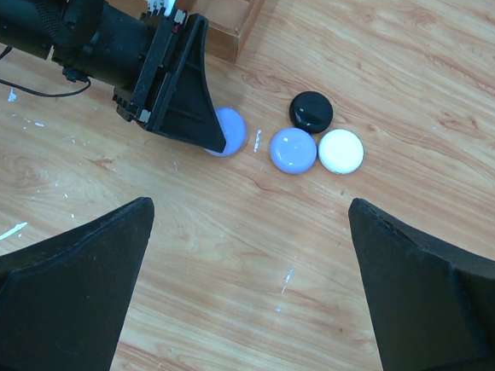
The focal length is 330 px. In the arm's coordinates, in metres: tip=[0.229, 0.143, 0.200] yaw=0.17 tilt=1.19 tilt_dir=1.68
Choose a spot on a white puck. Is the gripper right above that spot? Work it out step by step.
White puck: at (340, 147)
Going straight down, the gripper lands at: (227, 244)
Offset right in the picture ≈ 0.113 m
Offset up in the picture ≈ 0.099 m
Picture right, in the arm's axes = (cos(yaw), sin(yaw)) = (cos(0.17), sin(0.17)) = (0.986, 0.169)
Picture up, in the arm's axes = (-sin(yaw), cos(yaw)) = (-0.169, 0.986)
Move = offset right * picture right + offset up * picture up = 0.113 * (0.986, 0.169) + 0.099 * (-0.169, 0.986) = (0.095, 0.117) m
Goal = tip + move = (0.229, 0.143) + (0.095, 0.117) = (0.324, 0.260) m
Distance to move = sqrt(0.095^2 + 0.117^2) = 0.151 m
Lined up (within 0.02 m)? 0.151 >= 0.02, so no
